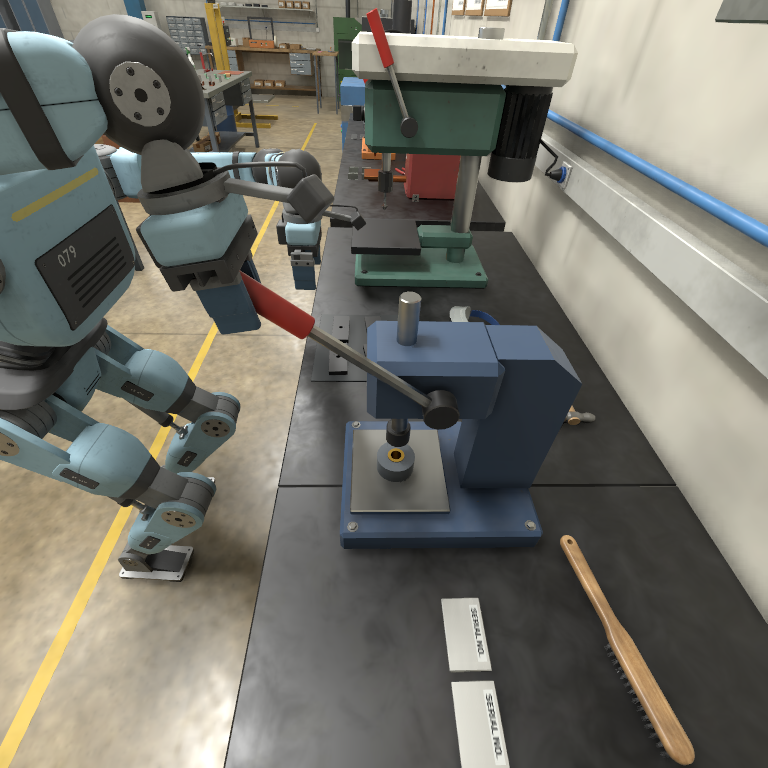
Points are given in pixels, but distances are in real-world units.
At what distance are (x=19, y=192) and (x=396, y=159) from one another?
6.953ft

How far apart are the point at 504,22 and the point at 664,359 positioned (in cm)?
181.1

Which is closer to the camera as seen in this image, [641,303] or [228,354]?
[641,303]

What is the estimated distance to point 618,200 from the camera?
2.922 feet

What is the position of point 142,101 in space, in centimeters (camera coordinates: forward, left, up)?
(24.8, 14.9, 17.5)

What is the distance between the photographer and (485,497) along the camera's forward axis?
2.196 feet

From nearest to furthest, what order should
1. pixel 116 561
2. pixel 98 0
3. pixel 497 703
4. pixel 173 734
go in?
pixel 497 703
pixel 173 734
pixel 116 561
pixel 98 0

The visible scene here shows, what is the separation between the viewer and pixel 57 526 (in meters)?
1.586

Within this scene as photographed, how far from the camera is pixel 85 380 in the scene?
1040 mm

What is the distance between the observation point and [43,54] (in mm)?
223

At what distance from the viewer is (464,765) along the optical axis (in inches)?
18.07

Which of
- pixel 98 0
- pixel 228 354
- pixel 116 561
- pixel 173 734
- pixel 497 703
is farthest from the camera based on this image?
pixel 98 0

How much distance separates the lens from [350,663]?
53.2 centimetres

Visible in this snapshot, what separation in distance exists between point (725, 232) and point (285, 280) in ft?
9.243

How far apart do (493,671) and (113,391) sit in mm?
1237

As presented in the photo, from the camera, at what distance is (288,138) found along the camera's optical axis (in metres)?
6.491

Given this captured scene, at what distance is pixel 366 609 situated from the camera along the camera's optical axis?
58.1 cm

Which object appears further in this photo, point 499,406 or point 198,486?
point 198,486

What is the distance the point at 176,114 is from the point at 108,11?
42.453ft

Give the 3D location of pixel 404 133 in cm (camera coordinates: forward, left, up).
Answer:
(99.8, -5.1, 62.3)

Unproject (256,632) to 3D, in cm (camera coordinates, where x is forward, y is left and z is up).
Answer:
(55.5, 17.6, -34.4)

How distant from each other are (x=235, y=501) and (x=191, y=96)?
5.454ft

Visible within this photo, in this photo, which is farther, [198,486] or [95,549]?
[95,549]
